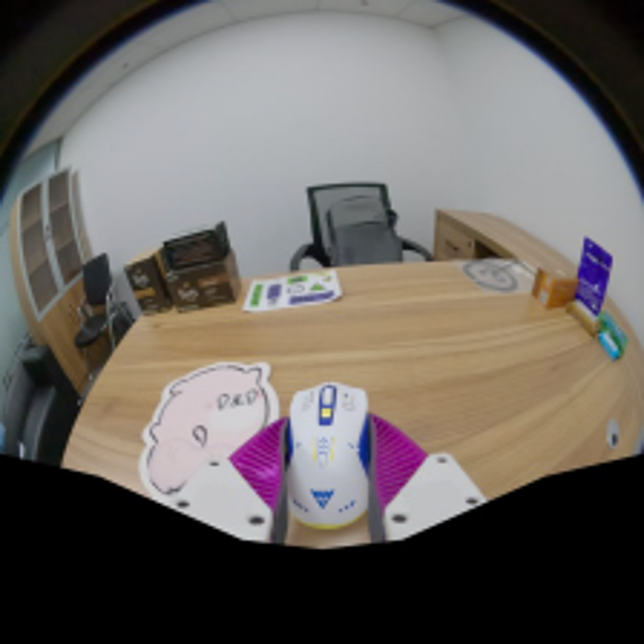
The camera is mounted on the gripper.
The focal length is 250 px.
| depth at pixel (375,329) | 407 mm |
| how much farther pixel (490,357) is than pixel (346,507) | 203 mm |
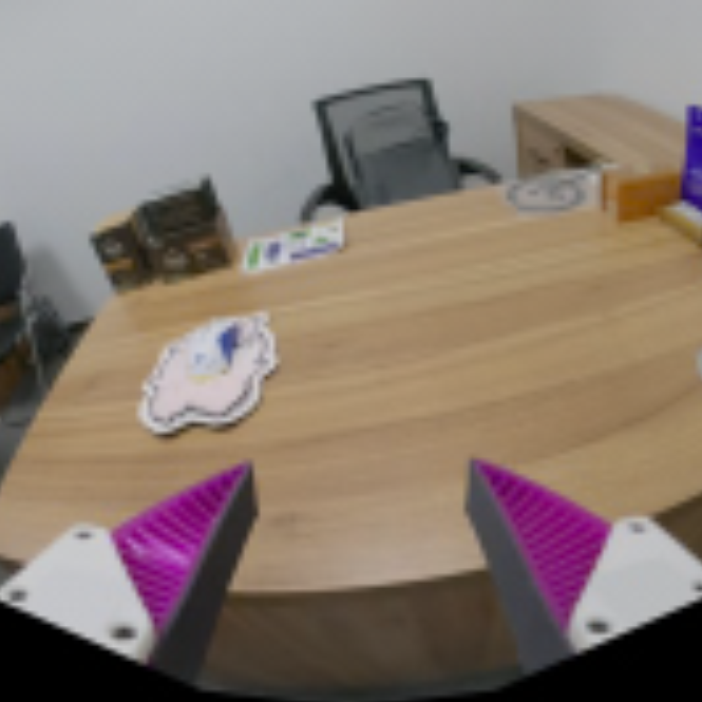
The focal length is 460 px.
| depth at pixel (424,620) | 428 mm |
| how much farther pixel (261,393) is than pixel (446,440) | 117 mm |
